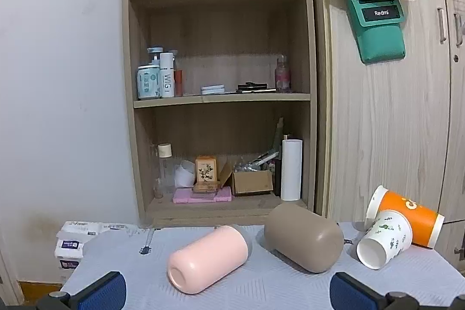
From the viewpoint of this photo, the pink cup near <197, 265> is 386 millimetres away.
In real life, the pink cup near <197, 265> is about 124 millimetres long.
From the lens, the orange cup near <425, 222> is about 456 millimetres away.
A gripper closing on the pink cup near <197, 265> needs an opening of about 59 millimetres.
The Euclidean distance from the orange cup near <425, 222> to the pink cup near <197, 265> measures 379 millimetres.
